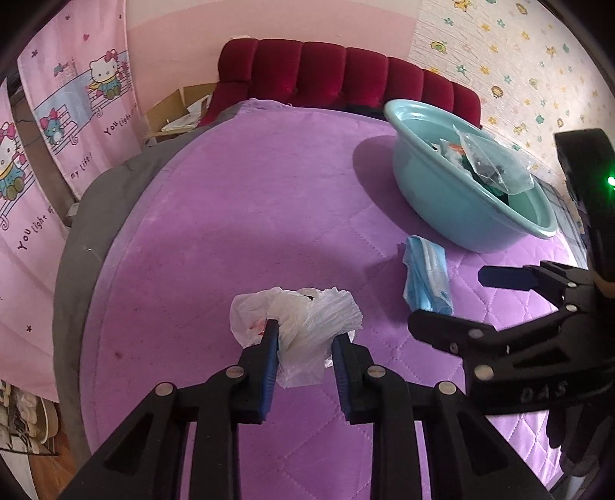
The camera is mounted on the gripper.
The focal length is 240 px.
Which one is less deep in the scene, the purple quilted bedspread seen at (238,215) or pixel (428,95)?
the purple quilted bedspread seen at (238,215)
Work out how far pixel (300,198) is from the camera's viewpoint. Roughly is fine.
about 24 centimetres
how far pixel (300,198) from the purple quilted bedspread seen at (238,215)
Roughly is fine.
about 7 centimetres
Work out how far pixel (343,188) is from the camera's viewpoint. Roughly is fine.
about 26 centimetres
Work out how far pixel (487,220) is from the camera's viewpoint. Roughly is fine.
about 17 centimetres
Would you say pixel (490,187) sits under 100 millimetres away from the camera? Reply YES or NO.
NO
